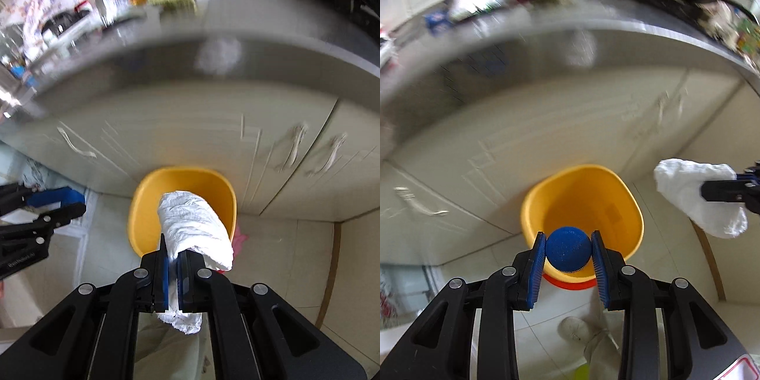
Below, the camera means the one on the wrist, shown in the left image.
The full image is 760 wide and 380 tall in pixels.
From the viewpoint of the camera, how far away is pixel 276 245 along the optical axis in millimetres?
722

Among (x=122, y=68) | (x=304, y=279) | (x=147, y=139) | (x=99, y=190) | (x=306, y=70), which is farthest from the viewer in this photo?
(x=99, y=190)

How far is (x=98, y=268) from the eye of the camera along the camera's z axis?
2.862 ft

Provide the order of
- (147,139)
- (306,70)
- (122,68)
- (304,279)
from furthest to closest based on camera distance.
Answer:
(304,279), (147,139), (122,68), (306,70)

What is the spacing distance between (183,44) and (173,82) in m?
0.053

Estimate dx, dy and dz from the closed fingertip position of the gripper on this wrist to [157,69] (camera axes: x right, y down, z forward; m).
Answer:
(-0.018, -0.149, 0.008)

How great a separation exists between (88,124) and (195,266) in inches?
11.80

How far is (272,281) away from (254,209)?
14.09 inches

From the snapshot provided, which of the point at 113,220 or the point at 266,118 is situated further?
the point at 113,220

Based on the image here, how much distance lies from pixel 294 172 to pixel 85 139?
43.5 centimetres

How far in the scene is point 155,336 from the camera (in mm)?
586

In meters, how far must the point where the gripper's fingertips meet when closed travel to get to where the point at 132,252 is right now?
0.841

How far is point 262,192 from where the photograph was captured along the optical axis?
0.464 meters

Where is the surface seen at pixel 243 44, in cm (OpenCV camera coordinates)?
(4.3, -10.7, 9.6)

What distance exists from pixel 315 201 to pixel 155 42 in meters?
0.548

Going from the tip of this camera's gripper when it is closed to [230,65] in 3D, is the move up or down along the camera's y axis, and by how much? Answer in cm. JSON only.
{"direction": "up", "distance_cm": 14.3}

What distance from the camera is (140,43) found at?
11.4cm

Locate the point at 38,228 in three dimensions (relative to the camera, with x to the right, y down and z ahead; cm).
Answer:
(-12.4, 3.2, 10.6)

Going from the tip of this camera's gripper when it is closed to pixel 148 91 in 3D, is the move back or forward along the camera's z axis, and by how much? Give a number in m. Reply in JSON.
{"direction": "forward", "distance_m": 0.047}

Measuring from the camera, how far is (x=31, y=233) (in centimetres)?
10.2

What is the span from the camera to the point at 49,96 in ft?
0.562

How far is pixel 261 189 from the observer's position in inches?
17.35

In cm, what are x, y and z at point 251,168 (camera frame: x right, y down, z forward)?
(12.2, -4.2, 34.4)

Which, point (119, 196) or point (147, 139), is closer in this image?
point (147, 139)

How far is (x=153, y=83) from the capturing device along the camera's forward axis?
0.159 m

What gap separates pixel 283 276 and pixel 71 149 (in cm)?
93.3

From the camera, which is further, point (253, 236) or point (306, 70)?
point (253, 236)
